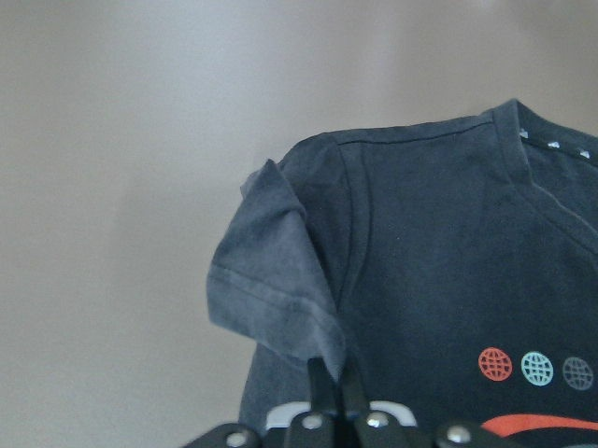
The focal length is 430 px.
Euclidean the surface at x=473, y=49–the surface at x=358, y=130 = 14.0 cm
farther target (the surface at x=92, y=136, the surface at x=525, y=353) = the surface at x=92, y=136
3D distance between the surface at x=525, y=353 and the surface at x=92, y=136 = 30.7 cm
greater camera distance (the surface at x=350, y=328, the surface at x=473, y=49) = the surface at x=473, y=49
